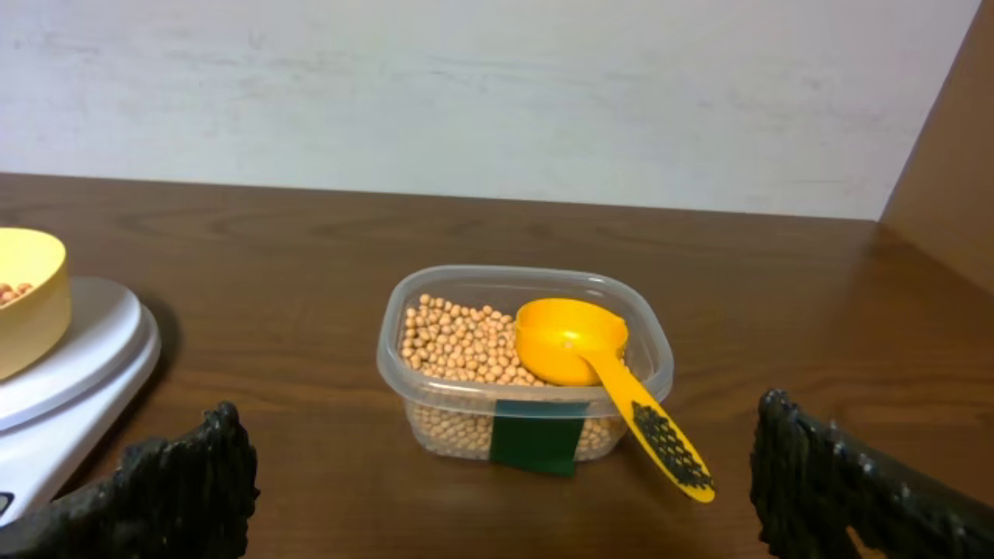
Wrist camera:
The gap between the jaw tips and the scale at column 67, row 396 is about 28.7 cm.
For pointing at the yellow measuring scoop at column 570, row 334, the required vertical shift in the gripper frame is down.
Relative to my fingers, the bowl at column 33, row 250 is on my left.
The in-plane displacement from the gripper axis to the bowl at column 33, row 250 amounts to 28.1 cm to the left and 4.1 cm down.
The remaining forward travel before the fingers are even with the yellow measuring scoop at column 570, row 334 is 17.2 cm.
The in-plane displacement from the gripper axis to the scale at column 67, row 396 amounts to 22.8 cm to the left and 9.8 cm down.
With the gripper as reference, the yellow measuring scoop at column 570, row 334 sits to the right.
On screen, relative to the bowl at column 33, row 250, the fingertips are lower.
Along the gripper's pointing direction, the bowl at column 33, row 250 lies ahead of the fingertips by 21.0 cm.
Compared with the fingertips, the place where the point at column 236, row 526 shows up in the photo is lower.
